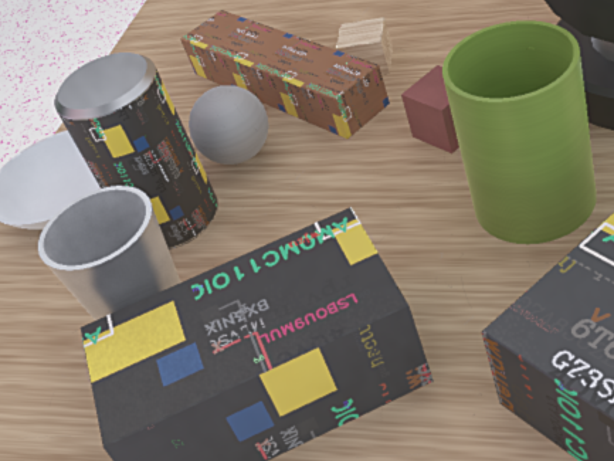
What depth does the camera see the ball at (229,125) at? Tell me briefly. Estimated at 26.7 inches.
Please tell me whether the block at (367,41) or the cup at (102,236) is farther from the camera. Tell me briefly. the block
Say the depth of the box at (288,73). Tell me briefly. 28.3 inches, roughly.
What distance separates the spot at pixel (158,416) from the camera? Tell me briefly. Close to 18.9 inches.
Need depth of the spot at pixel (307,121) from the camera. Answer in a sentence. It's 28.7 inches away.
